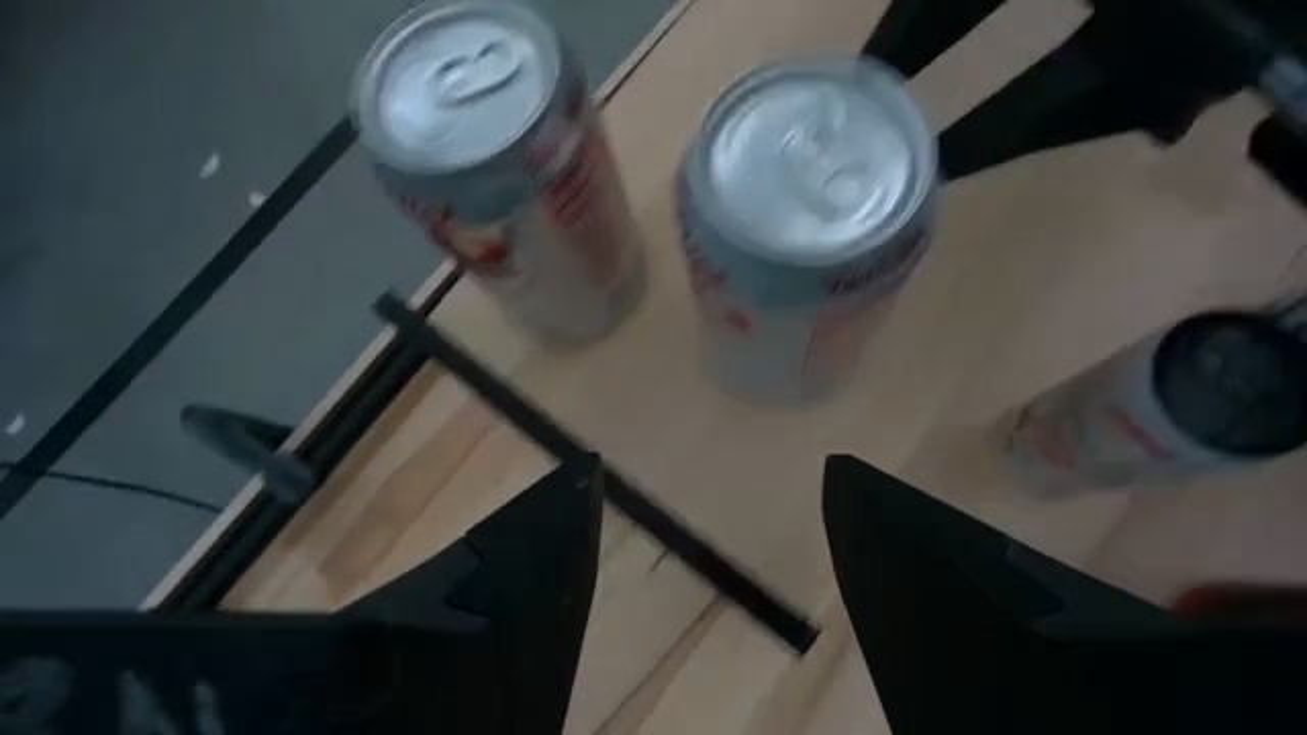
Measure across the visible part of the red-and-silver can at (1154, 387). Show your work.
True size ≈ 5.2 cm
Opposite edges: (1145, 339), (1172, 475)
Size in the image = √((1172 − 1145)² + (475 − 339)²) = 139 px
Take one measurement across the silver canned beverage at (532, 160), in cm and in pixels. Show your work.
True size ≈ 5.7 cm
Opposite edges: (413, 217), (602, 128)
Size in the image = √((602 − 413)² + (217 − 128)²) = 209 px
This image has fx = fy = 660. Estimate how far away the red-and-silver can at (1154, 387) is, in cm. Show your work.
Depth = focal length × true size / size in the image = 660 × 5.2 / 139 = 24.7 cm
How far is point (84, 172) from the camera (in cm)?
159.8
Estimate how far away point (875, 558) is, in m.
0.09
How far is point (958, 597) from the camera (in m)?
0.07
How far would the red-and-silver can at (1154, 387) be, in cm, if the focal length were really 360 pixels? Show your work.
Depth = focal length × true size / size in the image = 360 × 5.2 / 139 = 13.5 cm
